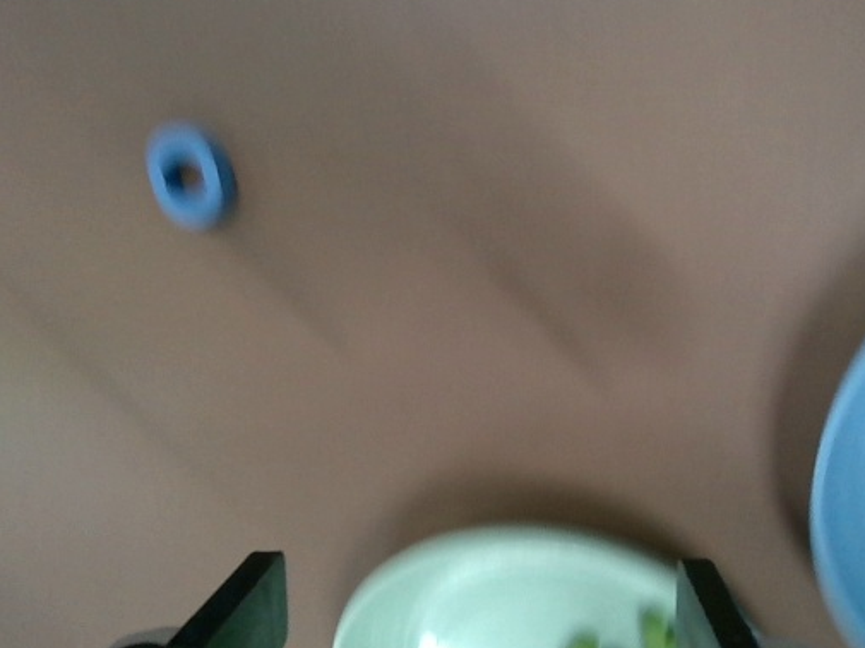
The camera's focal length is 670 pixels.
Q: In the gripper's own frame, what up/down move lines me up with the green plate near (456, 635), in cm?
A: down: 8
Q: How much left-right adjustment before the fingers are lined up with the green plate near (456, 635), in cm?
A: left: 2
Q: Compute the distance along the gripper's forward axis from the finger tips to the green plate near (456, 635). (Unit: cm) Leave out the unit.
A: 12
